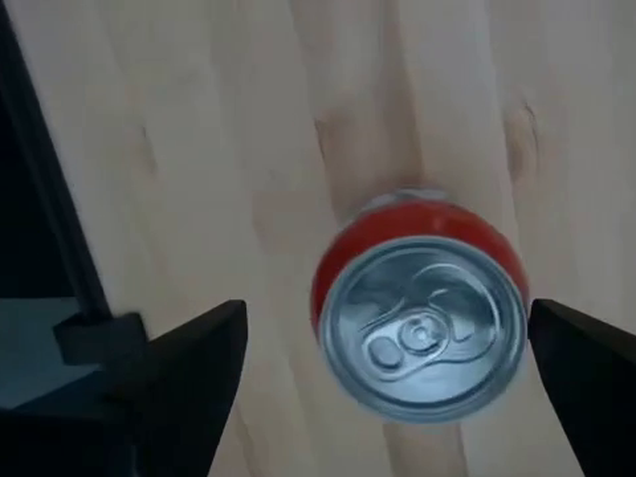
Q1. Looking at this photo, what's the depth of the spot at pixel (94, 269)?
A1. 26.8 cm

Q2. Is the red soda can at (423, 325) in excess of 20 cm from the lens?
A2. no

Q3. Depth reading at the spot at pixel (486, 192)?
A3. 21.7 cm

Q4. Which one is closer up, the spot at pixel (383, 109) or the spot at pixel (277, 372)?
A4. the spot at pixel (383, 109)

Q5. For the spot at pixel (179, 379) and the spot at pixel (117, 316), whose distance to the camera is larger?
A5. the spot at pixel (117, 316)

Q6. Estimate how far from the lens the spot at pixel (259, 54) is.
A6. 22.2 cm

